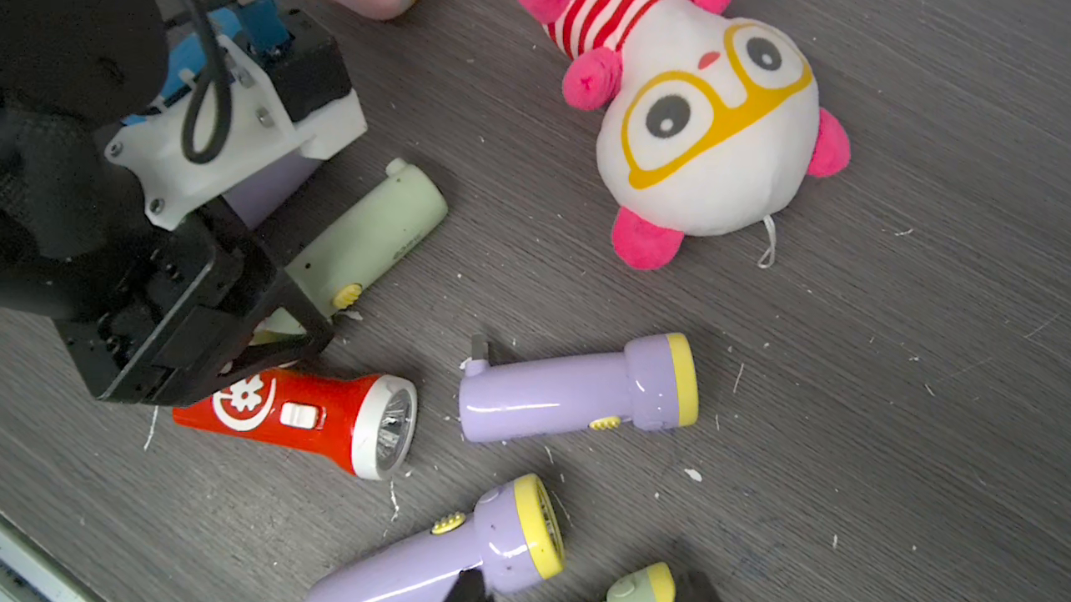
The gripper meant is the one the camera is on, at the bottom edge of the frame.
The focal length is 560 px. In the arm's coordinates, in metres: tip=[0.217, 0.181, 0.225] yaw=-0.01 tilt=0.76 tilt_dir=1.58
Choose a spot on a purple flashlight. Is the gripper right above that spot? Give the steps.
Purple flashlight: pixel (599, 391)
Where the gripper would land: (601, 505)
Error right in the image ≈ -0.002 m
Error up in the image ≈ 0.052 m
Image right, in the arm's axes = (cos(yaw), sin(yaw)) = (cos(-0.01), sin(-0.01)) = (1.000, -0.010)
Image up, in the arm's axes = (-sin(yaw), cos(yaw)) = (0.010, 1.000)
Move = error right × image right + error up × image up = -0.002 × (1.000, -0.010) + 0.052 × (0.010, 1.000) = (-0.001, 0.052) m
Goal = tip + move = (0.217, 0.181) + (-0.001, 0.052) = (0.216, 0.233) m
Length of the move = √((-0.001)² + 0.052²) = 0.052 m
Lined up (within 0.02 m)? 0.052 ≥ 0.02, so no
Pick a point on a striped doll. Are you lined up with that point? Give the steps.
Striped doll: pixel (716, 134)
Where the gripper would land: (601, 505)
Error right in the image ≈ 0.052 m
Error up in the image ≈ 0.159 m
Image right, in the arm's axes = (cos(yaw), sin(yaw)) = (cos(-0.01), sin(-0.01)) = (1.000, -0.010)
Image up, in the arm's axes = (-sin(yaw), cos(yaw)) = (0.010, 1.000)
Move = error right × image right + error up × image up = 0.052 × (1.000, -0.010) + 0.159 × (0.010, 1.000) = (0.054, 0.158) m
Goal = tip + move = (0.217, 0.181) + (0.054, 0.158) = (0.271, 0.339) m
Length of the move = √(0.054² + 0.158²) = 0.167 m
Lined up (within 0.02 m)? 0.167 ≥ 0.02, so no
